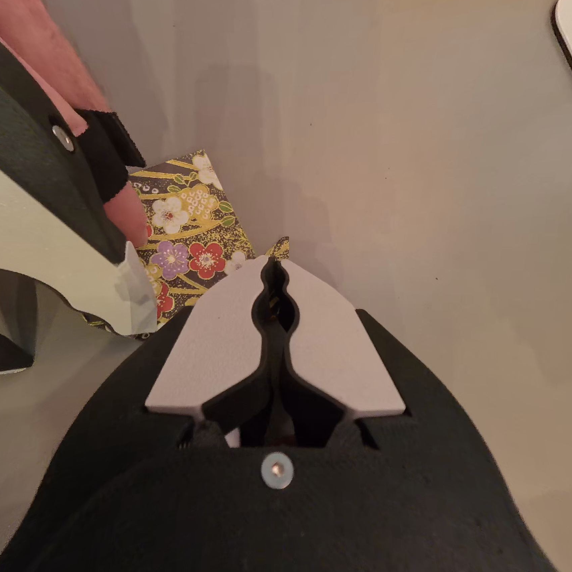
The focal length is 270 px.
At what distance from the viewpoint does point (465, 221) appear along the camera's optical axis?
0.519 feet

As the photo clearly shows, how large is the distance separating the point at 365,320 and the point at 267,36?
0.188 metres

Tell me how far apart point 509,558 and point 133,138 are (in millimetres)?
205

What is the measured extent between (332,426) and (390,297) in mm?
96

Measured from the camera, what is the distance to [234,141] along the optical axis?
0.155 metres

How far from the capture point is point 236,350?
0.077 m

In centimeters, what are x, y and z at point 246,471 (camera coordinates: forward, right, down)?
(4.9, -0.7, 3.4)

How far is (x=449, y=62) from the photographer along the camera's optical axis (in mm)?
174

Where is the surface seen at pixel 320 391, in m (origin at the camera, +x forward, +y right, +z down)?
(0.067, 0.008, 0.026)

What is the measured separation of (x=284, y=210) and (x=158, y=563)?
0.141 meters

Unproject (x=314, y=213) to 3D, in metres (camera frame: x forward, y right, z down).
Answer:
(0.153, 0.016, -0.041)

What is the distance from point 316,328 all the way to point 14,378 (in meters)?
0.152

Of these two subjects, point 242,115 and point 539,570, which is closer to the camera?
point 539,570

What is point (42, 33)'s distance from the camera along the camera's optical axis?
0.076 meters

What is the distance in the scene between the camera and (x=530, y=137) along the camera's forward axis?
0.556 ft

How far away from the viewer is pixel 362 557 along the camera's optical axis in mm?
41

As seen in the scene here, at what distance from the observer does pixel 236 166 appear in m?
0.153

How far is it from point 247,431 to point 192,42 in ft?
0.741

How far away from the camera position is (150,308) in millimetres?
117
